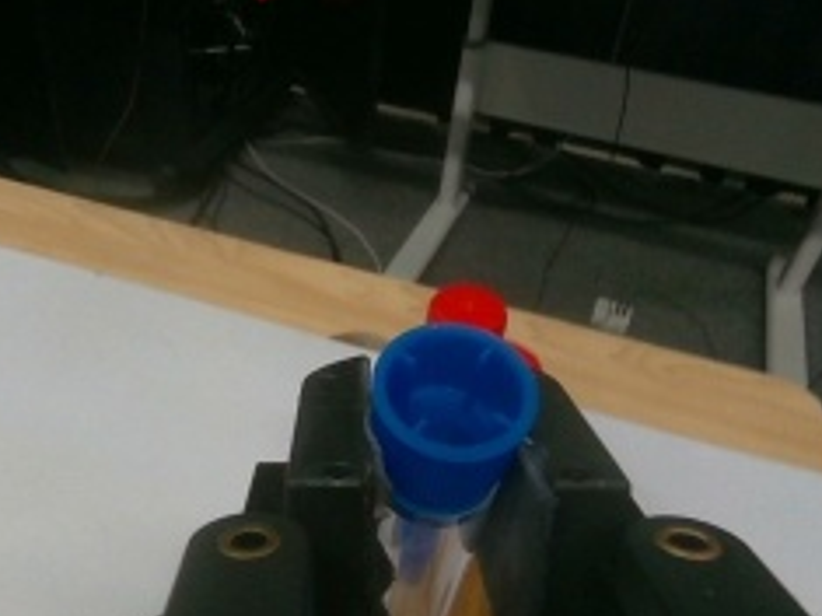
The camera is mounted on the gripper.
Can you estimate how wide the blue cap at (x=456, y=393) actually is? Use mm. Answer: Around 18 millimeters, I'd say.
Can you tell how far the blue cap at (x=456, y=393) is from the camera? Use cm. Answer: Maybe 9.5 centimeters.
